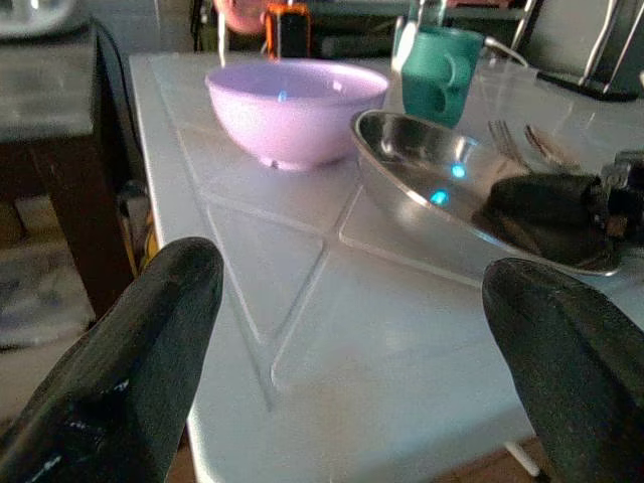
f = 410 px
The distance from the camera to the spot at column 59, row 201 comes out to 455 mm.
The nearer to the camera, of the spot at column 589, row 242 and the spot at column 284, row 144, is the spot at column 589, row 242.
From the lens, the spot at column 331, row 150 is about 297 mm away.
The distance between the lens and the spot at column 449, row 110 is 371 mm.
Seen from the camera, the spot at column 628, row 336 lies at a depth of 64 mm.
The range from the camera to the spot at column 250, row 284 is 207 mm.
A string stretched from the spot at column 331, row 150 to the spot at column 628, row 336 would measure 250 mm.
